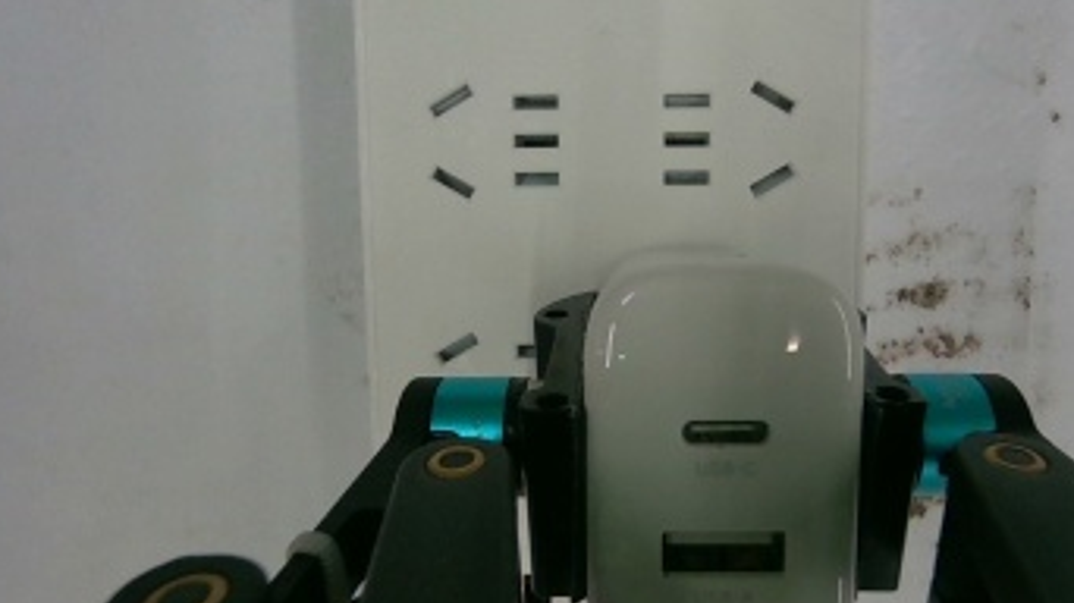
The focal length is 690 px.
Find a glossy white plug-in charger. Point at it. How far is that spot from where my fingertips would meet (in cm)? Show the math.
Where the fingertips would meet: pixel (675, 349), depth ≈ 11.2 cm
Glossy white plug-in charger: pixel (726, 334), depth ≈ 7.8 cm
Forward = object depth − fingertip depth = 7.8 − 11.2 = -3.4 cm
Right of the fingertips ≈ 0.3 cm
Down from the fingertips ≈ -0.4 cm
Total distance = √(forward² + right² + down²) = √((-3.4)² + 0.3² + (-0.4)²) = 3.4 cm
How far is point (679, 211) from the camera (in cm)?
11.4
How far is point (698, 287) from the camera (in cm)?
7.8
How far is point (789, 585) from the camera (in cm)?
8.0
